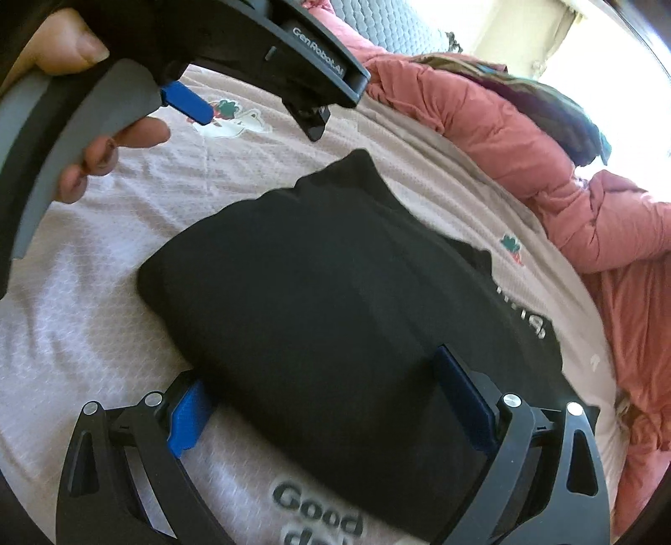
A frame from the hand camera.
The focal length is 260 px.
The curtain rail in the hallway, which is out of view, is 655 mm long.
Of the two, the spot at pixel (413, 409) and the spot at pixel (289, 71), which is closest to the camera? the spot at pixel (289, 71)
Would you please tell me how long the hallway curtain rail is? The hallway curtain rail is 655 mm long.
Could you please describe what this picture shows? A piece of black fabric lies on a pale, patterned bed sheet between gripper jaws, with a hand holding a gripper device at the upper left and rumpled pink bedding behind.
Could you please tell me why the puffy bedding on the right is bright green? The puffy bedding on the right is actually pink, not bright green.
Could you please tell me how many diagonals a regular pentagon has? A regular pentagon has five diagonals.
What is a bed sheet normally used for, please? It is normally used to cover a mattress so that someone can sleep on it comfortably.
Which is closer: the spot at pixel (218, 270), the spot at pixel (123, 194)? the spot at pixel (218, 270)
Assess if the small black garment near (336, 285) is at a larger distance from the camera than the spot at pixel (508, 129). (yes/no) no
